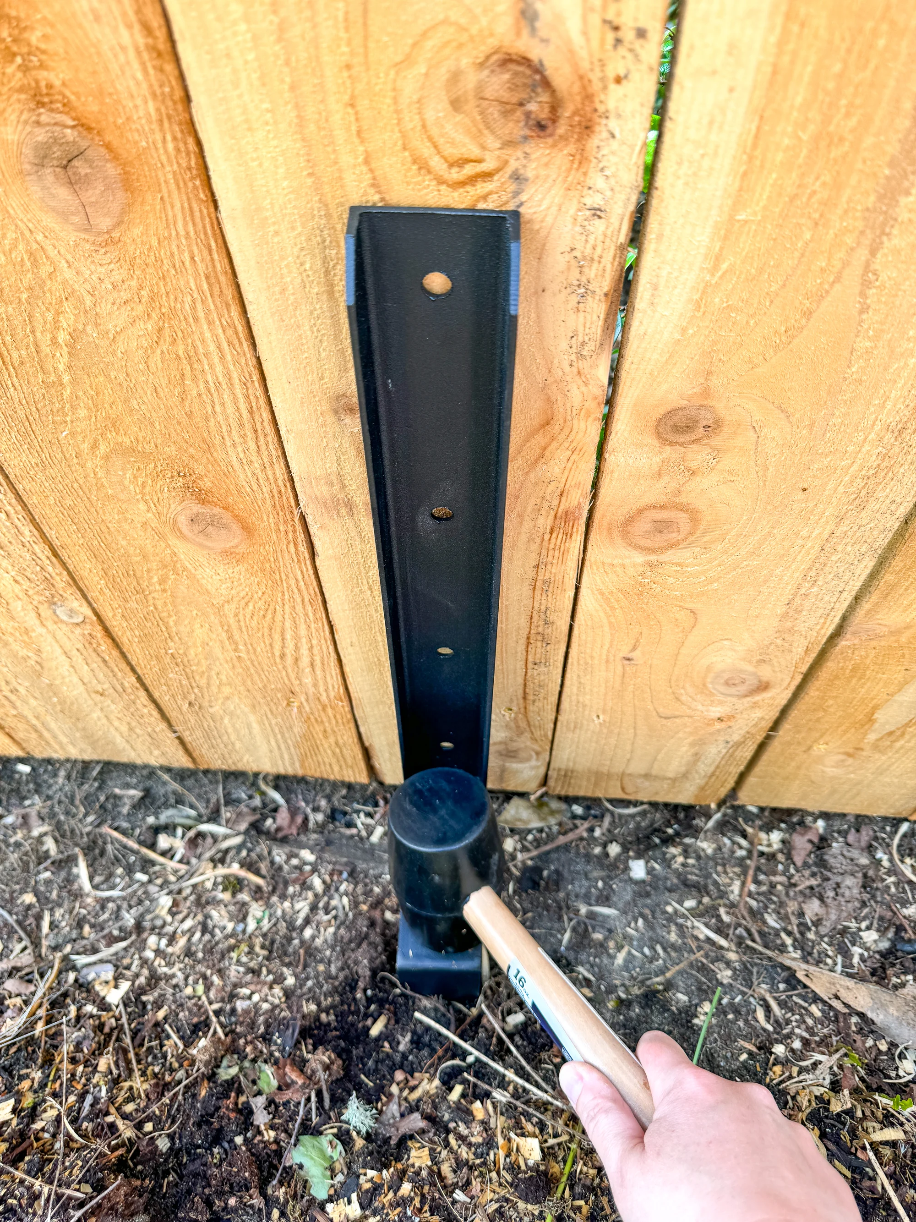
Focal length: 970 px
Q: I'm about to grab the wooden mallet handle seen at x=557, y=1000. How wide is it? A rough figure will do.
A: 2cm.
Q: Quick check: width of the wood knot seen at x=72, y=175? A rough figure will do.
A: 3cm.
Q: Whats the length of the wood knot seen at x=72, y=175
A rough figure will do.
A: 5cm.
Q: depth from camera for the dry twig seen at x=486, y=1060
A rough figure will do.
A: 54cm.
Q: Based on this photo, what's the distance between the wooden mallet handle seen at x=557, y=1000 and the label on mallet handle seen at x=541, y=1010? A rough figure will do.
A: 1cm.
